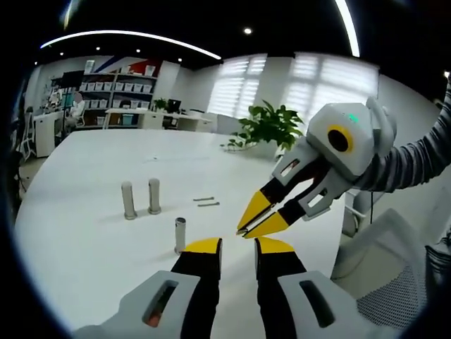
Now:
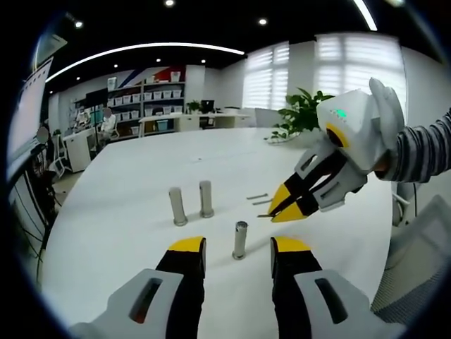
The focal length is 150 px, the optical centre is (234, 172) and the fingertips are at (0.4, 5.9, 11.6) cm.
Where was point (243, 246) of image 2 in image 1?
[183, 241]
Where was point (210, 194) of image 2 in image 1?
[158, 192]
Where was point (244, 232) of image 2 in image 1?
[183, 227]
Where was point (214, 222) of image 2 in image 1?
[161, 218]
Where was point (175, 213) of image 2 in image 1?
[125, 207]
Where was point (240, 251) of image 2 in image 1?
[181, 247]
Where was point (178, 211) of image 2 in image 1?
[129, 206]
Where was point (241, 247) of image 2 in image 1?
[181, 242]
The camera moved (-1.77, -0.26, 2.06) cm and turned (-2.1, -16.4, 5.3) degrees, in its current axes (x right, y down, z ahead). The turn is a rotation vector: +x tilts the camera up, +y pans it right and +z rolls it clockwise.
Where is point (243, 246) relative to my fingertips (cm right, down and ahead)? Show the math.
In image 1: (183, 241)
Lens distortion: too large to triangulate
Depth ≈ 17.4 cm
Right of the camera ≈ 1.1 cm
Down from the camera ≈ 9.3 cm
Offset = (right, down, depth) − fingertips = (1.1, 9.3, 17.4) − (0.4, 5.9, 11.6) = (0.7, 3.4, 5.8) cm
Between the fingers? no
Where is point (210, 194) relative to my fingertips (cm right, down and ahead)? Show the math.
In image 1: (158, 192)
Lens distortion: small
With the camera's turn undone = (158, 192) rotated by (2.1, 16.4, -5.3) degrees = (208, 189)
Parallax in y = 189 − 194 = -5 px, too small to triangulate
Depth ≈ 24.6 cm
Right of the camera ≈ -4.1 cm
Down from the camera ≈ 3.6 cm
Offset = (right, down, depth) − fingertips = (-4.1, 3.6, 24.6) − (0.4, 5.9, 11.6) = (-4.5, -2.3, 13.0) cm
Between the fingers? no
